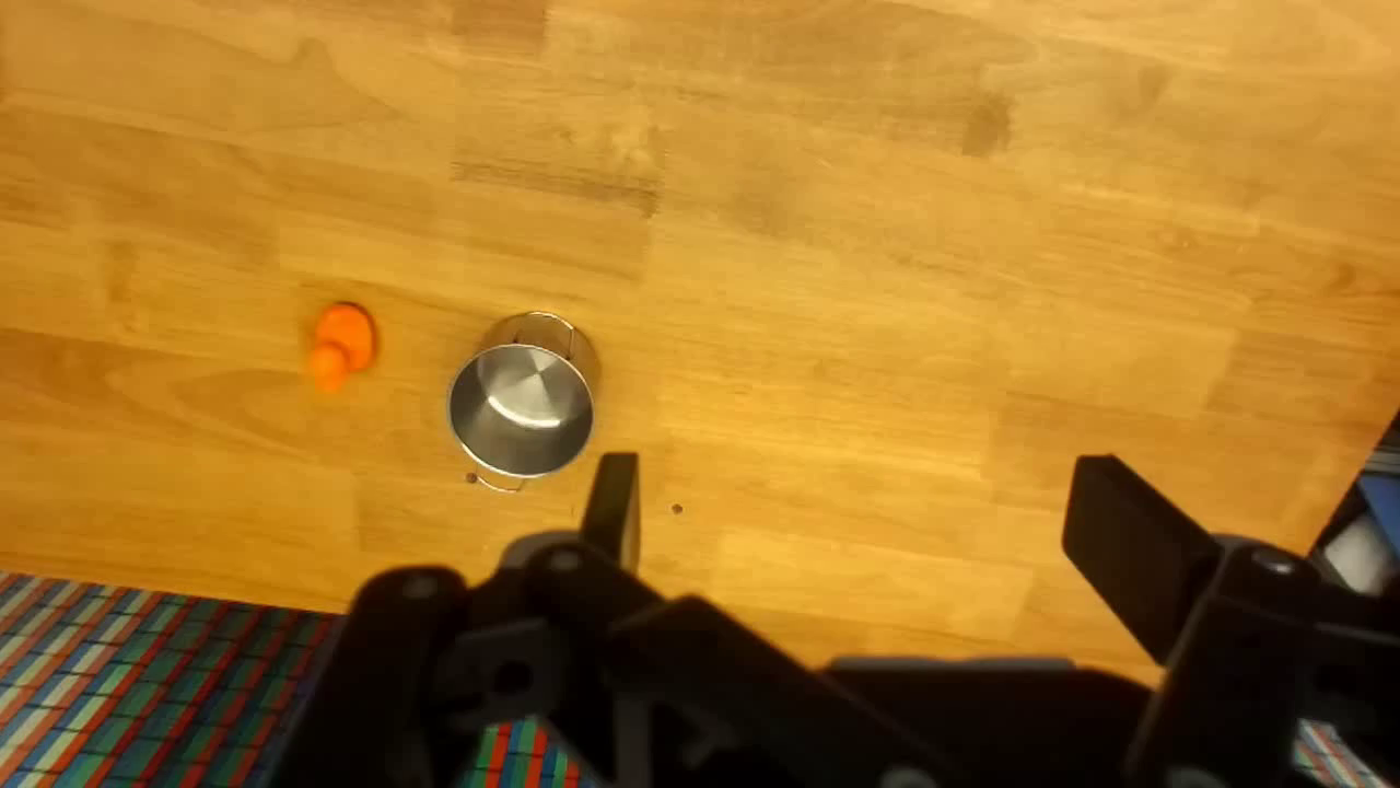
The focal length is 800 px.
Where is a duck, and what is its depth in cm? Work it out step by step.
Pixel: (346, 337)
Opposite edges: (337, 390), (353, 302)
Span in the image = √((353 − 337)² + (390 − 302)²) = 89 px
True span ≈ 6.0 cm
Distance from the camera = focal length × true span ÷ span in the image = 800 × 6.0 ÷ 89 = 53.9 cm
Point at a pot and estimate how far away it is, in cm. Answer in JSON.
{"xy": [524, 410], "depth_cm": 58.5}
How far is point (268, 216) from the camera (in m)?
0.526
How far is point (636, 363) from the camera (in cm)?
57.4
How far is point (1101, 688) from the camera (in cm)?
9.2
